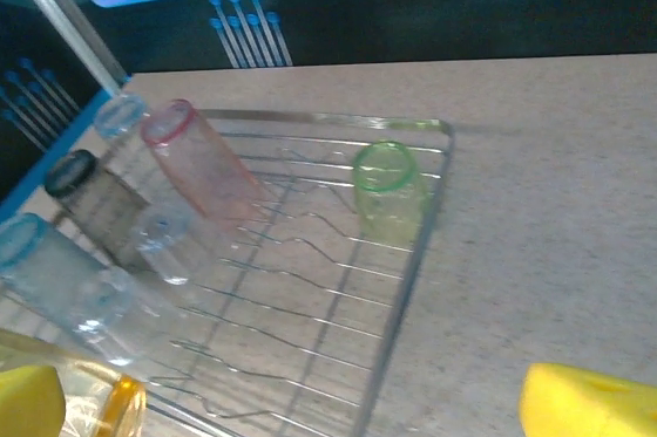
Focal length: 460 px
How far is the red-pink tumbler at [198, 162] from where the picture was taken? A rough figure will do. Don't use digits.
four hundred sixty millimetres
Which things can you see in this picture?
A wire rack, several coloured and clear glasses, a speckled countertop and two yellow gripper tips.
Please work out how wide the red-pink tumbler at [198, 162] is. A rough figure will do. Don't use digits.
seventy-one millimetres
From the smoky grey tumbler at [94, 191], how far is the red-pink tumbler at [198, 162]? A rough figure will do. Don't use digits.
one hundred ten millimetres
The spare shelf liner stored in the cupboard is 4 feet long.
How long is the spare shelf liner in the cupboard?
4 feet
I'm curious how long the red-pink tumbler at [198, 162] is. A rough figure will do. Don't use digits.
one hundred sixty millimetres
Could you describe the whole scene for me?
A metal wire rack sits on a pale speckled countertop, holding glasses in pink, green, blue, grey and amber tones. Most of the glasses are grouped toward the left, while the green one stands apart on the right. Yellow gripper tips show at the bottom corners, and there is a dark surface with blue-and-white marks at the top.
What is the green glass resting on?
A metal wire rack
